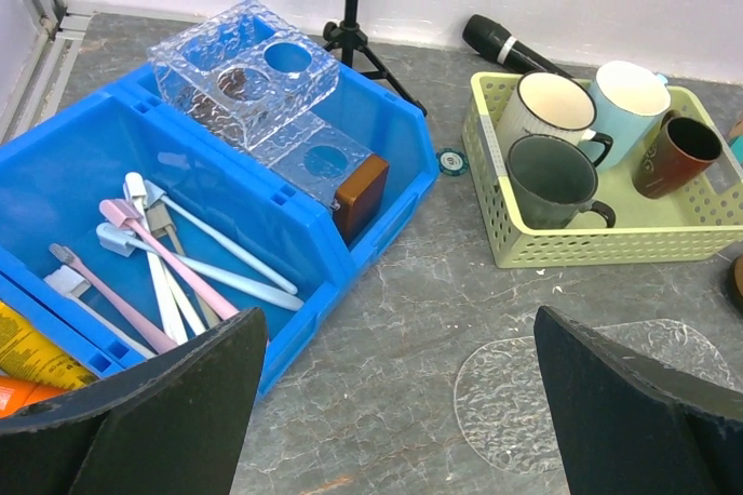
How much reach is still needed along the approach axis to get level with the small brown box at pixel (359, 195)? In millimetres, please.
216
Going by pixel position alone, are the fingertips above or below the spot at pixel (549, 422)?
above
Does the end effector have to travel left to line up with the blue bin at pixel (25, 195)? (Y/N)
Y
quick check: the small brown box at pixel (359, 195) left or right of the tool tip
left
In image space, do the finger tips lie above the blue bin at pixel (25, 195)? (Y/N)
N
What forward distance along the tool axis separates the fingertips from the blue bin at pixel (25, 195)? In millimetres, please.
175
